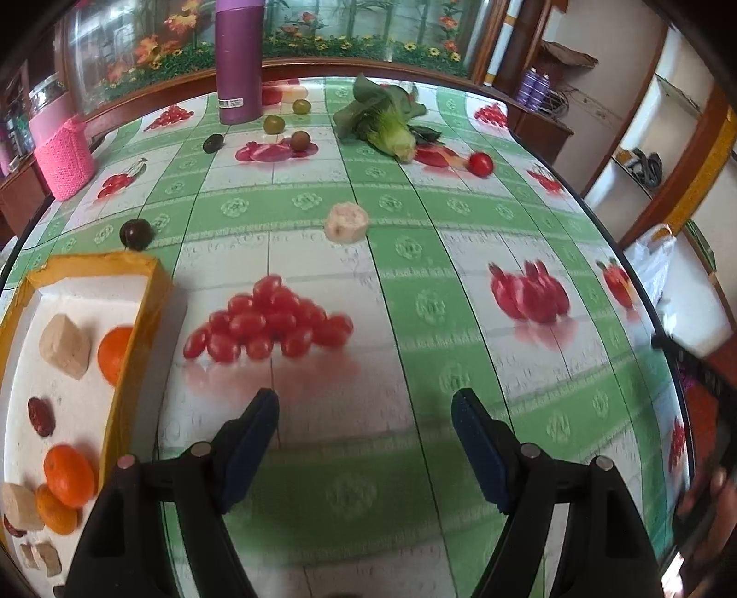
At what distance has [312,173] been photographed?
23.1 cm

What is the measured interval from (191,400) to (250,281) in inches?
3.10

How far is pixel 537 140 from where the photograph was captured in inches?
39.84

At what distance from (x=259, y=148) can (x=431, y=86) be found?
0.337 meters

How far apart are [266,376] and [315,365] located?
0.085 ft

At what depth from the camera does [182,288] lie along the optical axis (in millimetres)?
152

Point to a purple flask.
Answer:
(239, 60)

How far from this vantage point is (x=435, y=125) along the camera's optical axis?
0.355 m

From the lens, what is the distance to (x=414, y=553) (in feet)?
0.324

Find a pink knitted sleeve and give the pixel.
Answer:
(64,156)

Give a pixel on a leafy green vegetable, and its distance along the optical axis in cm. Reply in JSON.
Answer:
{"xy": [382, 119], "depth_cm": 24.4}

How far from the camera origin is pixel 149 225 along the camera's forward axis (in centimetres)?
16.5

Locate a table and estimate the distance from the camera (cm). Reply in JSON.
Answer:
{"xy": [414, 257], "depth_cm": 19.2}

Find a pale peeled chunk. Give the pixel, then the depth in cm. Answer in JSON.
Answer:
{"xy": [346, 223], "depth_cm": 17.8}

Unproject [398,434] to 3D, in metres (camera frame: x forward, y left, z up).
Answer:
(0.131, -0.017, -0.058)

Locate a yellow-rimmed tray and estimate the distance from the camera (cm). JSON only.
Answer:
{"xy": [138, 322], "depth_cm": 9.7}

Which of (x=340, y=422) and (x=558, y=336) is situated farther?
(x=558, y=336)

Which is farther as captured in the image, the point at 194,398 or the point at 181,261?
the point at 181,261

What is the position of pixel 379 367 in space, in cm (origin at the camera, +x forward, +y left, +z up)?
(14.7, -0.8, -2.6)

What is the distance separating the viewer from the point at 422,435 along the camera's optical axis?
132mm

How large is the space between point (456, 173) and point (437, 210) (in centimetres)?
9.1

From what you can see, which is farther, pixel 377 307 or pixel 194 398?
pixel 377 307

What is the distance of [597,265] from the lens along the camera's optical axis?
24.4 centimetres
